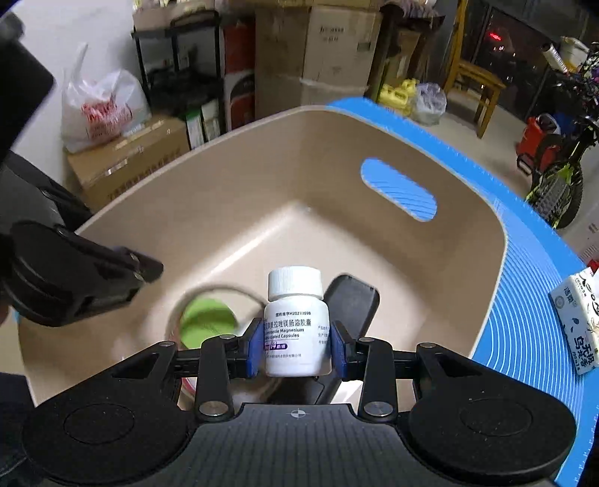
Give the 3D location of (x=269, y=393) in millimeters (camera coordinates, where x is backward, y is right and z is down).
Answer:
(-192, -21, 96)

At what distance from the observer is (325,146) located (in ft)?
0.825

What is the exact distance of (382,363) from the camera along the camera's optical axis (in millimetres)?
80

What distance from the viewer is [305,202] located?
0.304m

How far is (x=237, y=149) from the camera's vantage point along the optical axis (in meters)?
0.203

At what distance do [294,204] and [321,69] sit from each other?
2.417 ft

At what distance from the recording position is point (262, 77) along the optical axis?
2.812 feet

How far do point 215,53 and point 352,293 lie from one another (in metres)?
0.978

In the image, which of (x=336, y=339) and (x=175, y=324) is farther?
(x=175, y=324)

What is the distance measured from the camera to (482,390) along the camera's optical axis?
55 mm

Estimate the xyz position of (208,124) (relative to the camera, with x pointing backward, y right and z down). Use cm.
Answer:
(-97.2, -35.1, -54.7)

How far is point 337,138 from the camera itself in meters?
0.241

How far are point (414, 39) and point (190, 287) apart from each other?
1.643 meters

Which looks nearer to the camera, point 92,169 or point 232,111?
point 92,169

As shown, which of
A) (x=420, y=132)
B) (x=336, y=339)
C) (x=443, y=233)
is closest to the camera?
(x=336, y=339)

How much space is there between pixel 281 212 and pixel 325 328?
7.40 inches

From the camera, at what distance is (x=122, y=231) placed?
164 mm

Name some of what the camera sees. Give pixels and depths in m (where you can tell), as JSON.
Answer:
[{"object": "tissue pack", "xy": [578, 318]}, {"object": "white pill bottle", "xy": [296, 322], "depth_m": 0.131}, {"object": "green lid", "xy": [206, 318], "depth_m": 0.213}]
